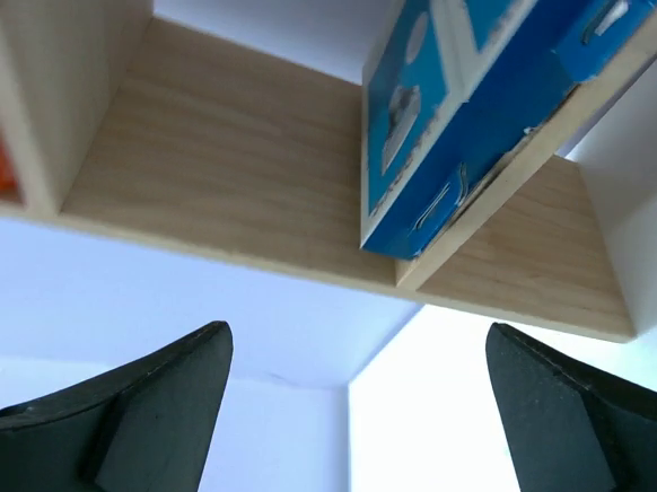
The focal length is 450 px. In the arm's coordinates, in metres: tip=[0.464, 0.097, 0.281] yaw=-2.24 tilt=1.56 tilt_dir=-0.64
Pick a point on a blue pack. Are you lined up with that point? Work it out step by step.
Blue pack: at (465, 76)
Spot straight below the gripper: right of the image
Gap right in the image ~ 0.052 m, ignoring height (the point only appears left of the landing spot because of the viewpoint)
Gap up in the image ~ 0.092 m
Image right, in the arm's axes = (cos(yaw), sin(yaw)) = (cos(-2.24), sin(-2.24)) = (-0.620, -0.784)
Image up, in the arm's axes = (-sin(yaw), cos(yaw)) = (0.784, -0.620)
Move = gap right * image right + gap up * image up = 0.052 * (-0.620, -0.784) + 0.092 * (0.784, -0.620) = (0.040, -0.098) m
New position = tip + move = (0.464, 0.097) + (0.040, -0.098) = (0.504, -0.001) m
Distance to move = sqrt(0.040**2 + (-0.098)**2) = 0.106 m
Lined up (within 0.02 m)? 0.106 >= 0.02, so no
